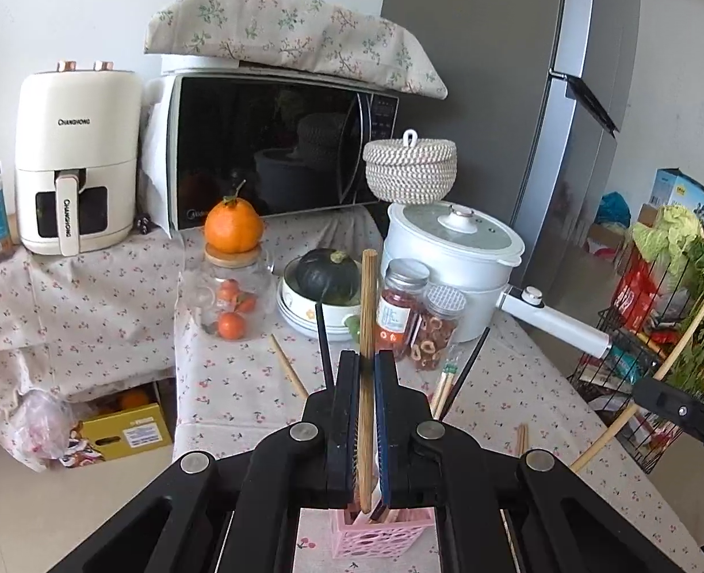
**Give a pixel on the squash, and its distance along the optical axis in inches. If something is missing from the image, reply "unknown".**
(321, 286), 20.6 inches

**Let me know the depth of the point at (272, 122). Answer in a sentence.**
The point at (272, 122) sits about 21.0 inches away.

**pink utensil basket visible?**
Yes

